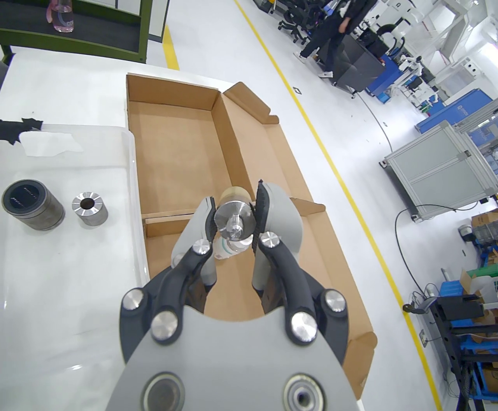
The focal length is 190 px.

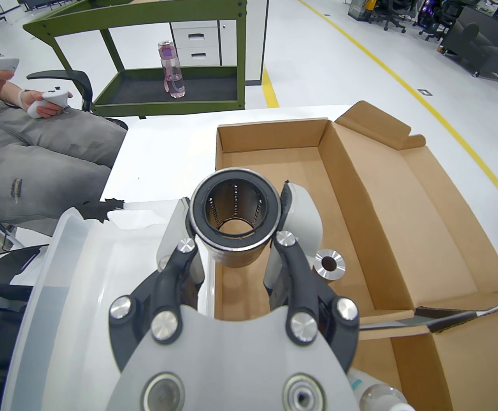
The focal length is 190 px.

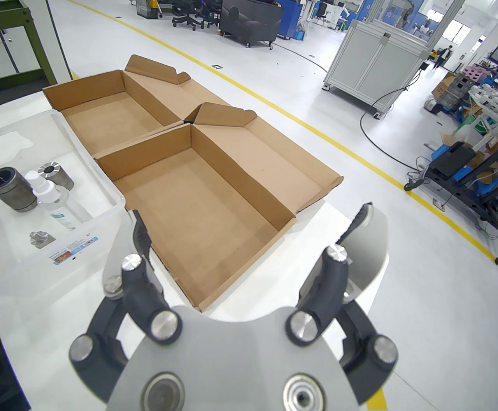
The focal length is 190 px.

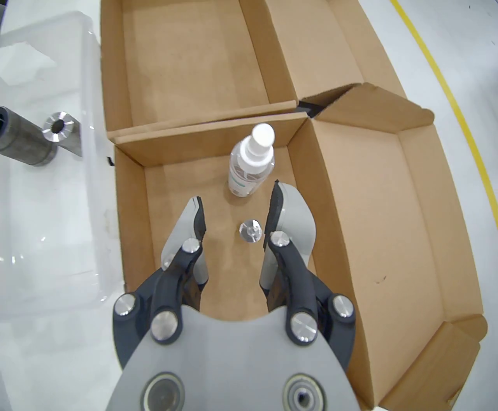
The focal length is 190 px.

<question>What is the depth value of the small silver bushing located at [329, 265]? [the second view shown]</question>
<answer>Approximately 0.231 metres.</answer>
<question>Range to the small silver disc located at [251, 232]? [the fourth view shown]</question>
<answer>Approximately 0.228 metres.</answer>
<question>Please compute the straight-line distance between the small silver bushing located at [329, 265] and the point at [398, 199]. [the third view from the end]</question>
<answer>Approximately 0.165 metres.</answer>
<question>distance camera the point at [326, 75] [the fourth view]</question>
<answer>The point at [326, 75] sits about 0.255 metres away.</answer>
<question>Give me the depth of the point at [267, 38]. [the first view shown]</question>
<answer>It's 2.742 metres away.</answer>
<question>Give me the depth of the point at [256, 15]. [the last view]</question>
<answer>Roughly 0.260 metres from the viewpoint.</answer>
